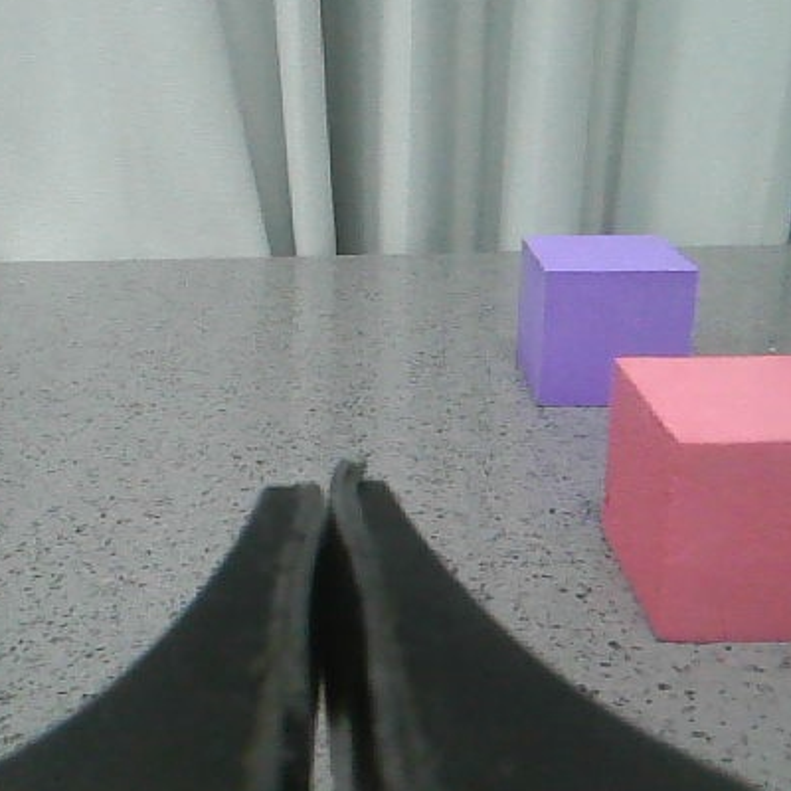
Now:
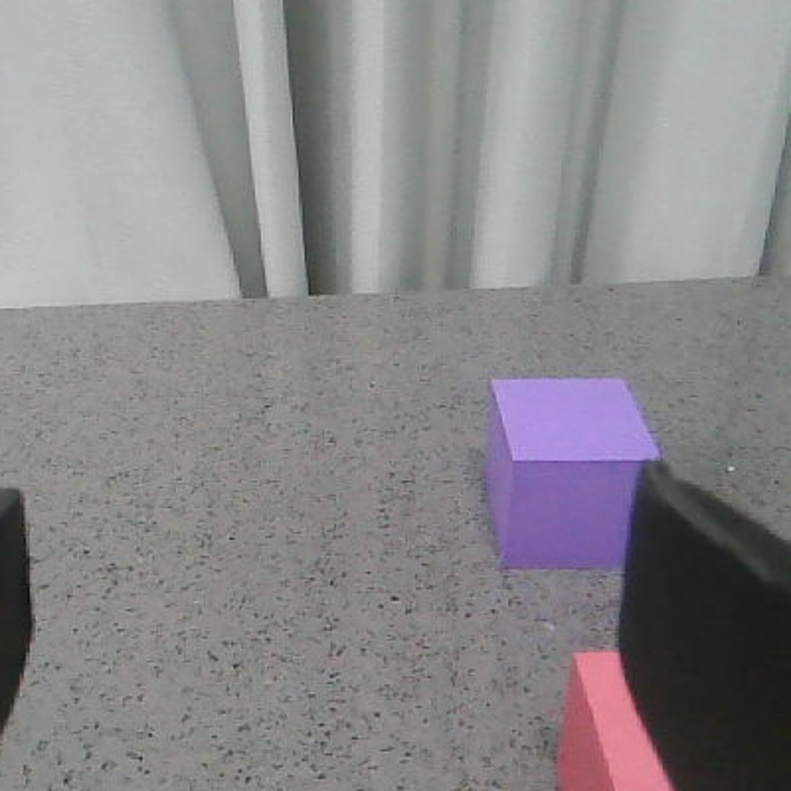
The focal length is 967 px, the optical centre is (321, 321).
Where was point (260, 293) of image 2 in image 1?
[289, 253]
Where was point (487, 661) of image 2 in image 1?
[523, 460]
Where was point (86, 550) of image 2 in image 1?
[108, 394]
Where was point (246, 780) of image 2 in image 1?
hidden
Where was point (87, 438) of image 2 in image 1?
[115, 333]
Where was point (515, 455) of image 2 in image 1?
[547, 269]
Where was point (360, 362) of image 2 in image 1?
[389, 291]
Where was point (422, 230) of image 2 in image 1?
[450, 201]
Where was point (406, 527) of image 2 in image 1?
[437, 382]
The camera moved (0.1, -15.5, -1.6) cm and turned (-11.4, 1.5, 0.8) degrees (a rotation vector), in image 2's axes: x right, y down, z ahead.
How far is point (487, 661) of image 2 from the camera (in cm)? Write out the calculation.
Match in image 1: (523, 460)
Lens distortion: small
Corrected for the turn = (523, 460) rotated by (11.4, -1.5, -0.8) degrees = (496, 264)
Parallax in y = 264 − 661 = -397 px
Pixels from centre = 264 − 321 = -57 px
Depth = (focal length × move down − pixels from centre × move ahead) / parallax = (967 × (-15.5) − (-57) × (-1.6)) / (-397) = (-14988.5 − 91.2) / (-397) = -15079.7 / (-397) = 38.0 cm
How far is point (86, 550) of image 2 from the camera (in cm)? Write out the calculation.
Match in image 1: (108, 394)
Lens distortion: small
Corrected for the turn = (108, 394) rotated by (11.4, -1.5, -0.8) degrees = (80, 204)
Parallax in y = 204 − 550 = -346 px
Pixels from centre = 204 − 321 = -117 px
Depth = (focal length × move down − pixels from centre × move ahead) / parallax = (967 × (-15.5) − (-117) × (-1.6)) / (-346) = (-14988.5 − 187.2) / (-346) = -15175.7 / (-346) = 43.9 cm
